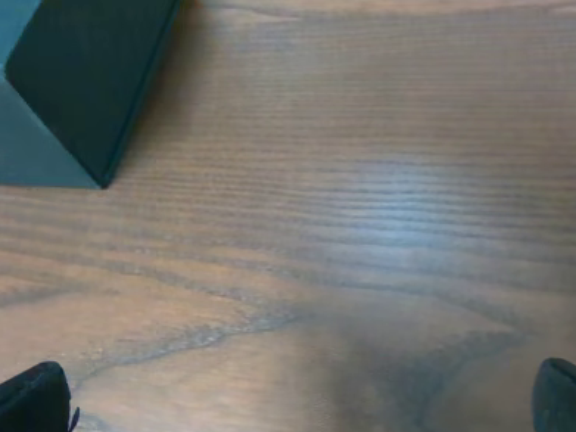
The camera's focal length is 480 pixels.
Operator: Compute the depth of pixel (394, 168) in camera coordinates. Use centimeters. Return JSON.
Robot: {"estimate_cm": 22.1}
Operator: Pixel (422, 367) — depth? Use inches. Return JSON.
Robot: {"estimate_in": 6.9}
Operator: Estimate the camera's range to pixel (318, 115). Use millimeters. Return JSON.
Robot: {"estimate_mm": 244}
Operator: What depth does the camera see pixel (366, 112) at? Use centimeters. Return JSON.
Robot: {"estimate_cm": 24.0}
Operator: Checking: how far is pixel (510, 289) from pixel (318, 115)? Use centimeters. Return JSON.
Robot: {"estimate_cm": 12.2}
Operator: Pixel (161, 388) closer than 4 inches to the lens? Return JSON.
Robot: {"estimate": false}
